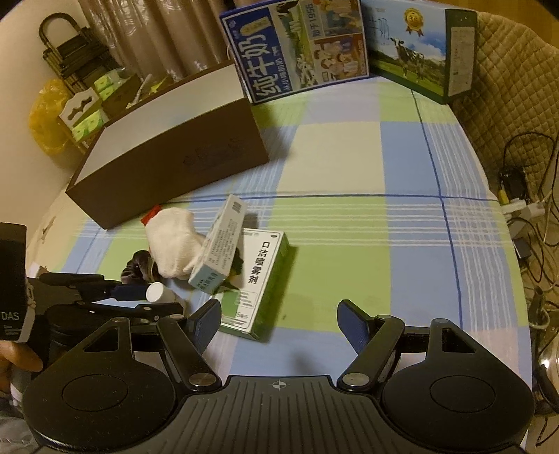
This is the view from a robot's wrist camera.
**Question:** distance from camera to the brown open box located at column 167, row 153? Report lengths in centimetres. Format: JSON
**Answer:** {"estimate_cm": 34.0}

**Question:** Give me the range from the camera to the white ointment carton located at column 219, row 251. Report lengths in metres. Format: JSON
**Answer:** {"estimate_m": 0.249}

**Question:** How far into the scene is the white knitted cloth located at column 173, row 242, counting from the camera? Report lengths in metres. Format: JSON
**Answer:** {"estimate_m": 0.282}

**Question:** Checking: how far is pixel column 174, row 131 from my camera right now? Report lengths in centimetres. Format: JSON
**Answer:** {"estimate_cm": 31.5}

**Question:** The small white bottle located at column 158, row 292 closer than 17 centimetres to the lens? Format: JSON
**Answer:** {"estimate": false}

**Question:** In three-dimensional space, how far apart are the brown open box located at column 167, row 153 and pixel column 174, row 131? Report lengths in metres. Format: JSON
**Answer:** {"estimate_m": 0.039}

